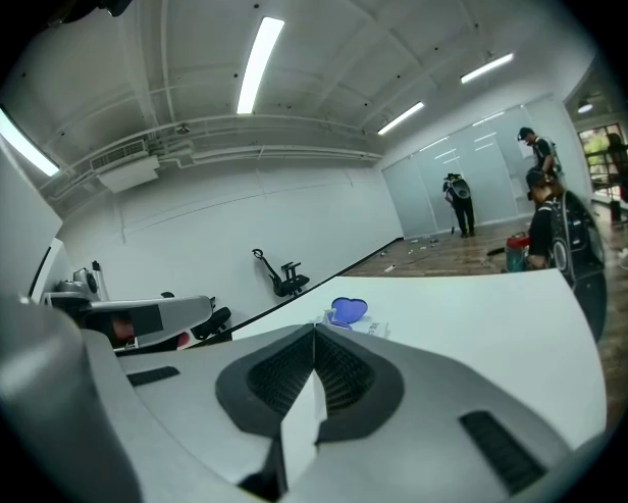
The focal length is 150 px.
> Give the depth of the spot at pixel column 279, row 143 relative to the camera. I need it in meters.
2.685 m
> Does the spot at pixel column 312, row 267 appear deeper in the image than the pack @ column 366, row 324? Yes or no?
Yes
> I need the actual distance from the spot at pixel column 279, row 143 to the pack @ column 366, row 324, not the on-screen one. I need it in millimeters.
3423 mm
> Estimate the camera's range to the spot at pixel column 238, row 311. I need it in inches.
88.5 in
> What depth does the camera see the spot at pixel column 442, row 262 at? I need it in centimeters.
191.4 cm
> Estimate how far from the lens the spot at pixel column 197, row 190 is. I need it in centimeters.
213.4 cm
